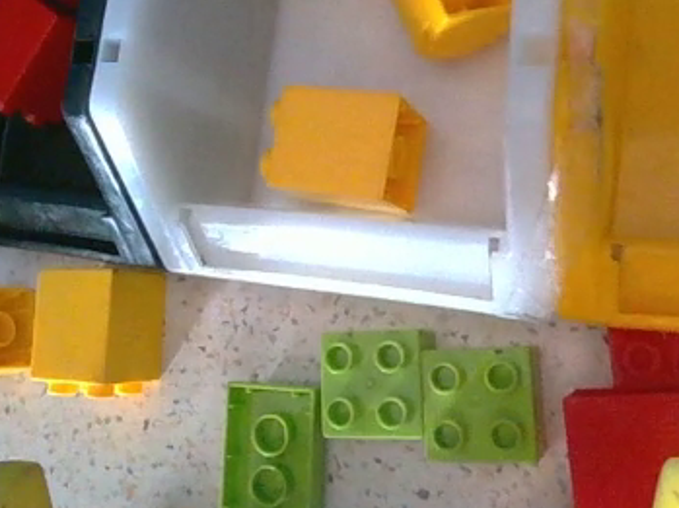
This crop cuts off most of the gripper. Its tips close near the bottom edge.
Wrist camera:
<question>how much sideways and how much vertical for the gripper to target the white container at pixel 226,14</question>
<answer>left by 0.039 meters; up by 0.023 meters</answer>
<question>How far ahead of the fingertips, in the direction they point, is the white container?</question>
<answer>0.180 meters</answer>
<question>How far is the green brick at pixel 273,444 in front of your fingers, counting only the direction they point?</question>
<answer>0.119 meters</answer>
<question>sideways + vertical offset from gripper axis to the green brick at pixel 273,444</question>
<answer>left by 0.023 meters; down by 0.102 meters</answer>
